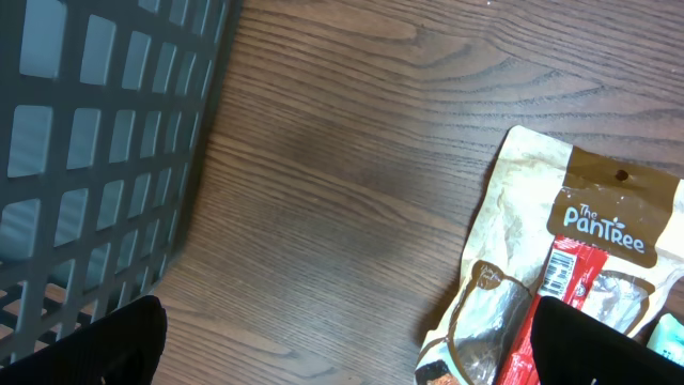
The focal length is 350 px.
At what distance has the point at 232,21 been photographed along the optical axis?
259 mm

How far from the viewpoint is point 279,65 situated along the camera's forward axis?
0.268 meters

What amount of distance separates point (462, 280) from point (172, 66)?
241mm

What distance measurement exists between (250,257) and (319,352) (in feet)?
0.339

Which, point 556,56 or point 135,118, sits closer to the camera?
point 135,118

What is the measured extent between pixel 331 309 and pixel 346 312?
0.013 metres

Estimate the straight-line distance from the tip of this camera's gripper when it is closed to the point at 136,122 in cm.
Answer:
14.2

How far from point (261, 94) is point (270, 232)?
0.370ft

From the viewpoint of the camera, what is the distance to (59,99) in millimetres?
122

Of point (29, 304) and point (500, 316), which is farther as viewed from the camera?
point (500, 316)

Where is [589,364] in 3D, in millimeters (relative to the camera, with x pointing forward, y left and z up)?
(67, -48, -34)

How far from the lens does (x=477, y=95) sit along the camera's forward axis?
248 millimetres

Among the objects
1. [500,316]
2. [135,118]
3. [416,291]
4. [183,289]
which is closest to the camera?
[135,118]

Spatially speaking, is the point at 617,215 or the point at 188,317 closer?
the point at 617,215

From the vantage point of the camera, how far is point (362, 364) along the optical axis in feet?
0.983

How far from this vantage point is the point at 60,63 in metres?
0.118

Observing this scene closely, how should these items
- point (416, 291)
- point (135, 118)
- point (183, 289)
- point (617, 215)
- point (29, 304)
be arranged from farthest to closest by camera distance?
point (183, 289)
point (416, 291)
point (617, 215)
point (135, 118)
point (29, 304)

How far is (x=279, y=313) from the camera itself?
0.305 metres

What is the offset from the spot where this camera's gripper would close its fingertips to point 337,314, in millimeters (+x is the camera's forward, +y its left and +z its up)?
(200, 4, -70)

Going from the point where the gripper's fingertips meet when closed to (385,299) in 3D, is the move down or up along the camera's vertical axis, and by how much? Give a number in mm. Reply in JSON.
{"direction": "down", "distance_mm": 54}

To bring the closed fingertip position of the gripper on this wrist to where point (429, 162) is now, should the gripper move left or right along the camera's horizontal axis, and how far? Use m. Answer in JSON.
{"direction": "right", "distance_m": 0.066}

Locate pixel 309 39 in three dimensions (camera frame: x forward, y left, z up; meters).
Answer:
(0.261, 0.025, 0.116)

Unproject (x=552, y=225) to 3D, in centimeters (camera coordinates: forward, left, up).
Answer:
(23.0, -14.0, -2.1)

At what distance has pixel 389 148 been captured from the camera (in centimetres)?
26.4

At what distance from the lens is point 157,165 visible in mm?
204

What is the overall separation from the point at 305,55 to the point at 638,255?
26.7 cm

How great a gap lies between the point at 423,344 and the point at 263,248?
0.494 ft
